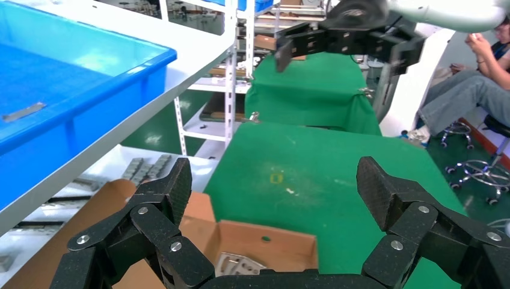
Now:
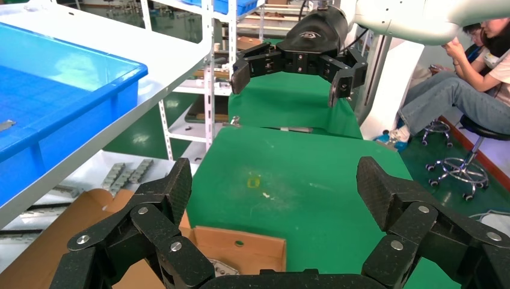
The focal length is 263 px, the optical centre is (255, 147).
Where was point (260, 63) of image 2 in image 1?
[301, 42]
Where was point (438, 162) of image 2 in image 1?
[459, 164]
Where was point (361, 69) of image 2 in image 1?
[420, 43]
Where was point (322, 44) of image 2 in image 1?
[369, 22]
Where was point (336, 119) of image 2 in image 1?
[355, 118]
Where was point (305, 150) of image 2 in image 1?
[328, 147]
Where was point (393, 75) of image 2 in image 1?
[413, 73]
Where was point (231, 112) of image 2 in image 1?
[248, 110]
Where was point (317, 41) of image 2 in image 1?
[363, 19]
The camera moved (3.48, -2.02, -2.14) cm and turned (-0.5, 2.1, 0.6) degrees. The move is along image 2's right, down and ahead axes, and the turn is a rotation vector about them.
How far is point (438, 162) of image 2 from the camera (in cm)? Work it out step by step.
Match in image 1: (459, 164)
Lens distortion: small
Without the rotation = (459, 164) rotated by (0.5, -2.1, -0.6) degrees = (444, 159)
Parallax in x = 444 - 438 = 6 px, too small to triangulate
Estimated depth ≈ 203.7 cm
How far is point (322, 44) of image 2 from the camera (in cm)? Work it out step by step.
Match in image 1: (369, 22)
Lens distortion: small
Without the rotation = (369, 22) rotated by (0.5, -2.1, -0.6) degrees = (357, 20)
Parallax in x = 357 - 322 = 35 px
Pixels from centre = 357 - 255 = 102 px
Depth = (focal length × move right - pixels from centre × move ahead) / parallax = (263 × 3.48 - 102 × (-2.14)) / 35 = (915.24 - (-218.28)) / 35 = 1133.52 / 35 = 32.4 cm
